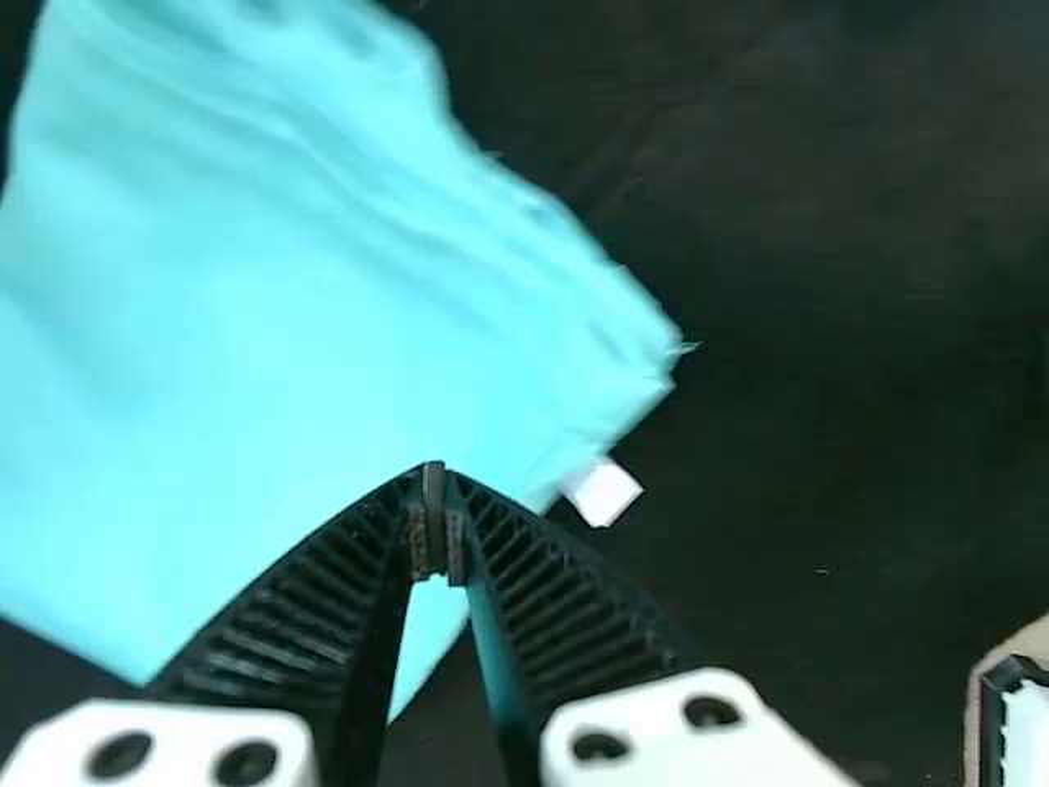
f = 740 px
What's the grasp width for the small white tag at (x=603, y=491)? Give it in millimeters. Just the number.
17

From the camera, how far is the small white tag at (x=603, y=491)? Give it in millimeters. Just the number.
193

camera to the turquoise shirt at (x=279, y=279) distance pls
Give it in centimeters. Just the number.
19

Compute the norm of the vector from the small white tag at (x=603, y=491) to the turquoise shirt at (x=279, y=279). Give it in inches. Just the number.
4

